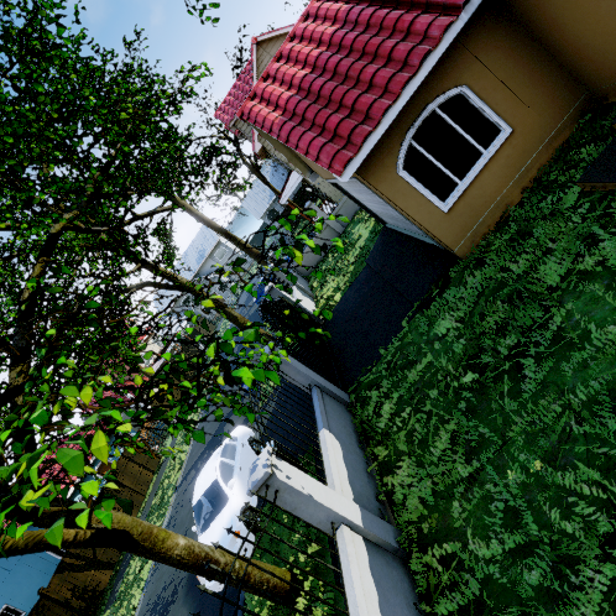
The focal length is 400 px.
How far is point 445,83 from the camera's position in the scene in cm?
734

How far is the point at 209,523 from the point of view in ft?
33.7

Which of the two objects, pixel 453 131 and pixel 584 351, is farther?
pixel 453 131

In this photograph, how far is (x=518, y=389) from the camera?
18.7 ft

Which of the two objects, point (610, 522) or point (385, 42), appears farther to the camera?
point (385, 42)

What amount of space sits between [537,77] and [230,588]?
12724 mm

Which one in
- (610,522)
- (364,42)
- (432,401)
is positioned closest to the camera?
(610,522)

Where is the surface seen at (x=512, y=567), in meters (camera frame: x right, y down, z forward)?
(2.08, 2.61, 4.22)

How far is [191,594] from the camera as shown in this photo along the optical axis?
438 inches

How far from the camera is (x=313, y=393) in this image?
28.4 ft

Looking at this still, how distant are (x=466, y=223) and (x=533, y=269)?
234 centimetres

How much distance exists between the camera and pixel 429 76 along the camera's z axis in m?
7.28

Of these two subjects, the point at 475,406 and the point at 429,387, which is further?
the point at 429,387

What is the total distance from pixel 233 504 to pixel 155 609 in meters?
6.01

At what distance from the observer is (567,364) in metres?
4.98

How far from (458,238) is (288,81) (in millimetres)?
5232

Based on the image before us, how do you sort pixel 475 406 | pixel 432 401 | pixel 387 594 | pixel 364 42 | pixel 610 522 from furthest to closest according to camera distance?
pixel 364 42, pixel 432 401, pixel 475 406, pixel 387 594, pixel 610 522

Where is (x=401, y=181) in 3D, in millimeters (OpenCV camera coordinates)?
(1872, -2563, 7836)

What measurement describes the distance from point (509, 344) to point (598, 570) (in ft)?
9.13

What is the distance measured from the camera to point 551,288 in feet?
20.0

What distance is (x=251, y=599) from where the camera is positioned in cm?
852

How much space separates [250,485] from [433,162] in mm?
6651

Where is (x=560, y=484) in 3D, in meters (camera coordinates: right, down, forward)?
(2.65, 1.83, 4.32)
